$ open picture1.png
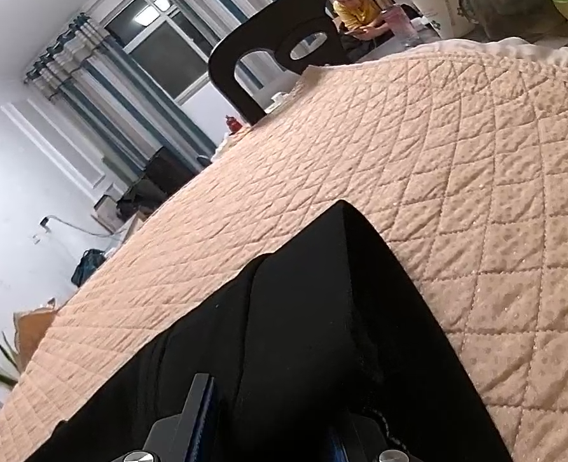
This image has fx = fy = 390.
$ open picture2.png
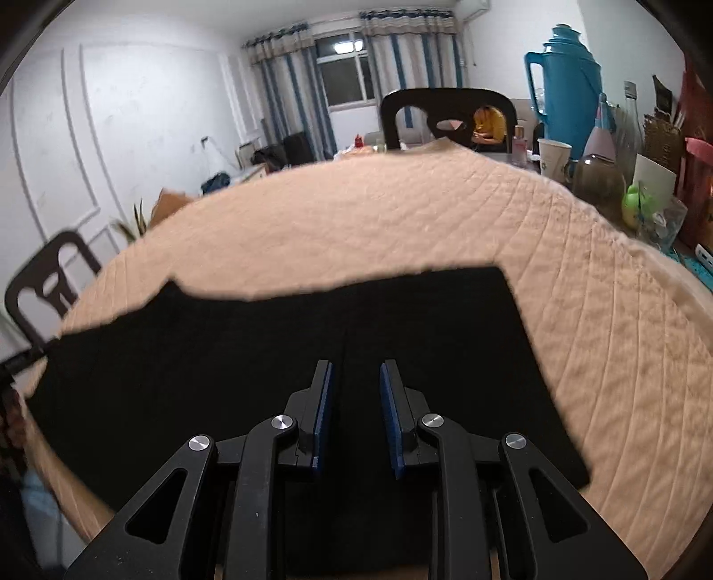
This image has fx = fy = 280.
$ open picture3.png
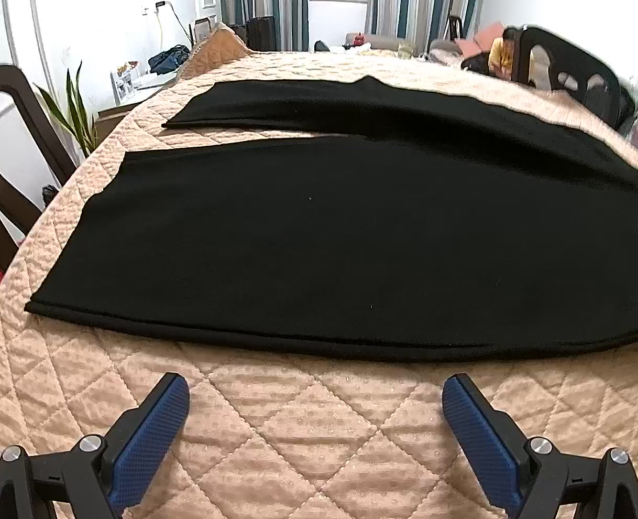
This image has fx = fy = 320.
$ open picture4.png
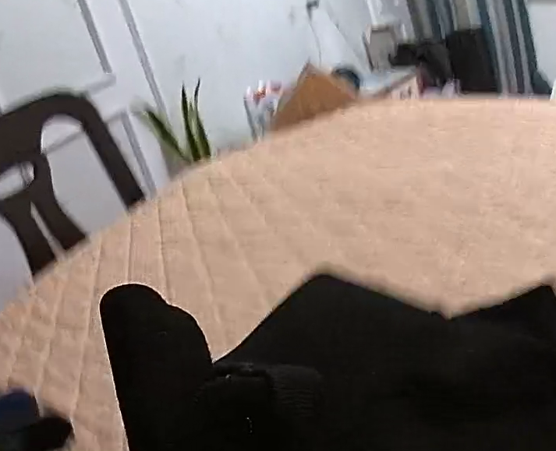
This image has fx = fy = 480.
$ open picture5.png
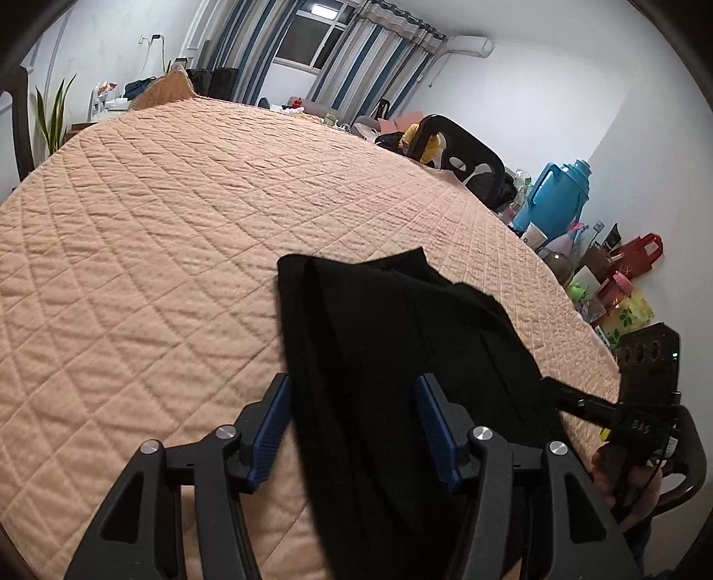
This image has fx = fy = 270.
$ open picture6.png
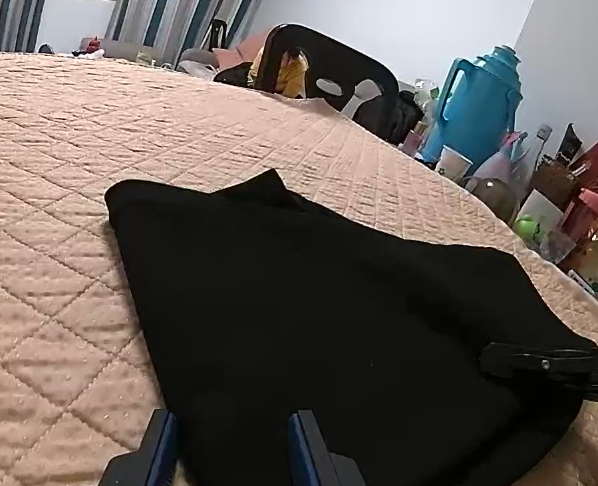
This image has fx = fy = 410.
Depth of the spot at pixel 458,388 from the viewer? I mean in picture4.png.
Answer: I'd say 152 mm.
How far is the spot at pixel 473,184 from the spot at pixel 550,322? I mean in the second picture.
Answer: roughly 291 mm
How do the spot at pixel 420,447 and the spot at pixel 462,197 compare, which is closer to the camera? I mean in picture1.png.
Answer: The spot at pixel 420,447 is closer.
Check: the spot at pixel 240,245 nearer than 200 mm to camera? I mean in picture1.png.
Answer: no
